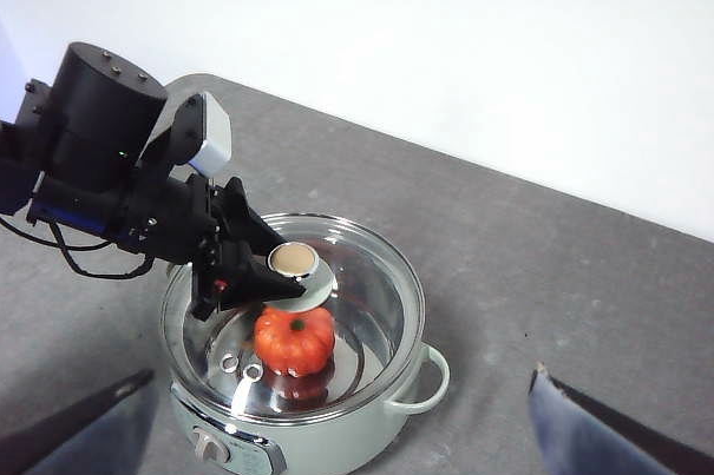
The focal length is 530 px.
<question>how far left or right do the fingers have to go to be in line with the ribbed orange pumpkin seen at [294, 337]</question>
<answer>Probably 0.05 metres left.</answer>
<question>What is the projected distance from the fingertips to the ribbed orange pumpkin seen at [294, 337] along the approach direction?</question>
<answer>0.34 metres more.</answer>
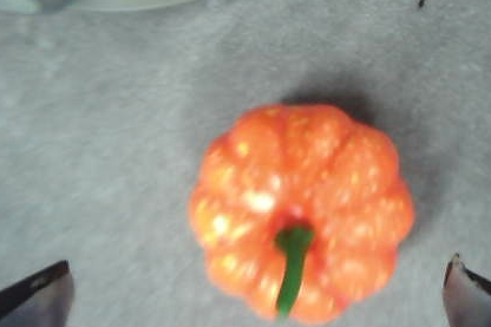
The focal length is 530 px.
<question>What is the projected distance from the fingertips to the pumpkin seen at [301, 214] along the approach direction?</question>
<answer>0.05 metres more.</answer>
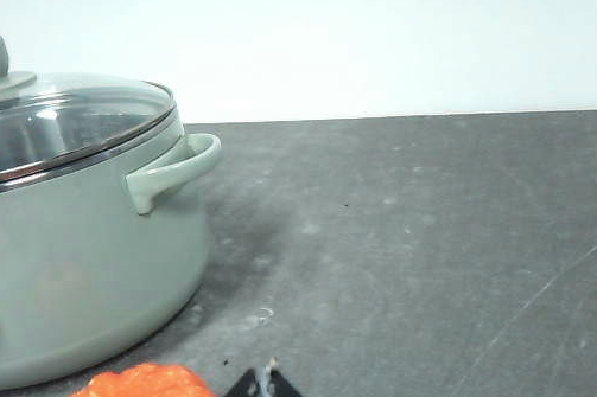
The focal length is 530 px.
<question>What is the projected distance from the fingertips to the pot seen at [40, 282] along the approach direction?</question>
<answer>0.15 metres more.</answer>
